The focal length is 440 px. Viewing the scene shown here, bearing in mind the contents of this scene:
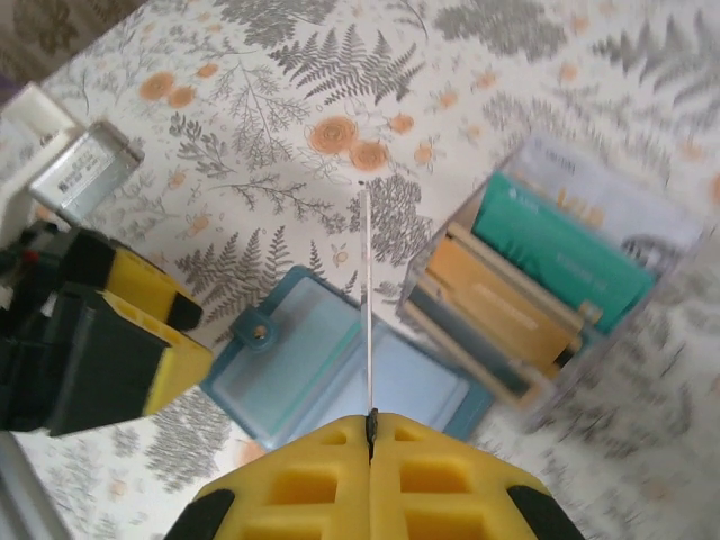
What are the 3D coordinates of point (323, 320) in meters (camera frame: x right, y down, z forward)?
(-0.025, 0.032, 0.281)

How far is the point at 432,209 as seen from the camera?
31.3 centimetres

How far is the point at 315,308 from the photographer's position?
0.286 m

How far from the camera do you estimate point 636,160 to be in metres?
0.298

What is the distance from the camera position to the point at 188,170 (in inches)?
14.97

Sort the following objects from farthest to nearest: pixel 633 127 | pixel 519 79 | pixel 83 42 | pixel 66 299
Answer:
pixel 83 42 > pixel 519 79 > pixel 633 127 > pixel 66 299

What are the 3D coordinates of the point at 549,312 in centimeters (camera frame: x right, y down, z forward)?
(9.1, 2.1, 21.4)

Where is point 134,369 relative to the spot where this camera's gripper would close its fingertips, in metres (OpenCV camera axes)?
(-0.099, 0.007, 0.093)

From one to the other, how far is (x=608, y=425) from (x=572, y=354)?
55 mm

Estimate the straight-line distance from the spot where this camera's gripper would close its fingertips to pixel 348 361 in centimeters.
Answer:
17.3

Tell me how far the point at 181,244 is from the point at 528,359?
26.6 cm

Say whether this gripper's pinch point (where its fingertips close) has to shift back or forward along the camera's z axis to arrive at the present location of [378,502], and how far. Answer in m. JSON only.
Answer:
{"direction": "back", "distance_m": 0.033}

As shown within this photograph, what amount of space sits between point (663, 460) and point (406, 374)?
0.136 meters

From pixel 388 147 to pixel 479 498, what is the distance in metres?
0.313

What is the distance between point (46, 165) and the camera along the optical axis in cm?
17.9

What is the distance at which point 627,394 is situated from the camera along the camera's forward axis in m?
0.236

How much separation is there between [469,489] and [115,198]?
16.03 inches

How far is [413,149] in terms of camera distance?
34.0 centimetres

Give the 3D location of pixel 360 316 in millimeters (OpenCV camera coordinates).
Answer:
(-2, 29, 277)

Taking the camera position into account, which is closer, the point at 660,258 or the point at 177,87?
the point at 660,258

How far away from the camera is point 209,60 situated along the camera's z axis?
1.462 feet

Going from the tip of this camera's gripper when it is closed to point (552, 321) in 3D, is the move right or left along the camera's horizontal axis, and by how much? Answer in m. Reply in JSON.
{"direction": "right", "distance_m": 0.091}

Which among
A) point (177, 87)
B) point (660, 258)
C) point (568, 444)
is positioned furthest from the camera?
point (177, 87)

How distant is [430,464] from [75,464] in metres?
0.304

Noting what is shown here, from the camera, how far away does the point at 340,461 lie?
71 mm

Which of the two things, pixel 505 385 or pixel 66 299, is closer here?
pixel 66 299

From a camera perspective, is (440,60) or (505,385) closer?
(505,385)
